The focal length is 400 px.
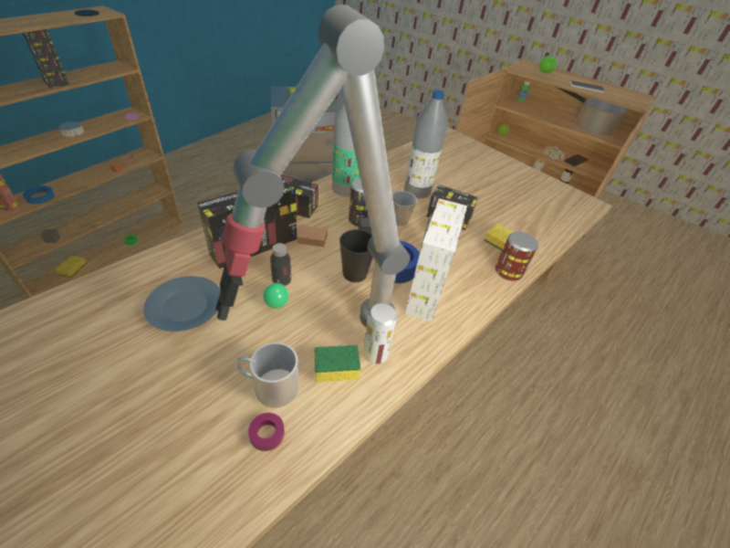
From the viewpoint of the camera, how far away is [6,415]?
0.686 meters

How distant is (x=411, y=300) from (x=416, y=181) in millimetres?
483

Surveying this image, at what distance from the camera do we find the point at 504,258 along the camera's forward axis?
101.2 cm

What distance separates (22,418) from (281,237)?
2.000 feet

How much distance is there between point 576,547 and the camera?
4.585 feet

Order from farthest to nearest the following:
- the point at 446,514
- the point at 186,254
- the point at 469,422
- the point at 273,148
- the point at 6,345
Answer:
the point at 469,422, the point at 446,514, the point at 186,254, the point at 6,345, the point at 273,148

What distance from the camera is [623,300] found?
2298 millimetres

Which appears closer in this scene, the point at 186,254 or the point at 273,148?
the point at 273,148

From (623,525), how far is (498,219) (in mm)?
1217

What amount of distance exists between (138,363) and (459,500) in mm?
1228

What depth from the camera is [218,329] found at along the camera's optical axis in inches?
33.48

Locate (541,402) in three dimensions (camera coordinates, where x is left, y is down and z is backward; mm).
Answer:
(-780, 566, -1787)

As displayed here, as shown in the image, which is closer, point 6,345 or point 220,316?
point 220,316

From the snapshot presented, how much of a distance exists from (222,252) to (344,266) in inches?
11.33

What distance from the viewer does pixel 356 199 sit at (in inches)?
42.36

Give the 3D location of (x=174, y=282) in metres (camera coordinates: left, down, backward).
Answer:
(0.429, 0.020, -0.913)

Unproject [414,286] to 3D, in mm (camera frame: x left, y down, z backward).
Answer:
(-106, 26, -861)

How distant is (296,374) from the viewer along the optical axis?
71.2 cm

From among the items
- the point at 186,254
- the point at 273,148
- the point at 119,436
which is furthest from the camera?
the point at 186,254

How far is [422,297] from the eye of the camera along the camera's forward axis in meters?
0.876

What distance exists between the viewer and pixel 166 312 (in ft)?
2.831

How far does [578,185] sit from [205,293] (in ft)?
7.527

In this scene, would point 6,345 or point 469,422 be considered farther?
point 469,422
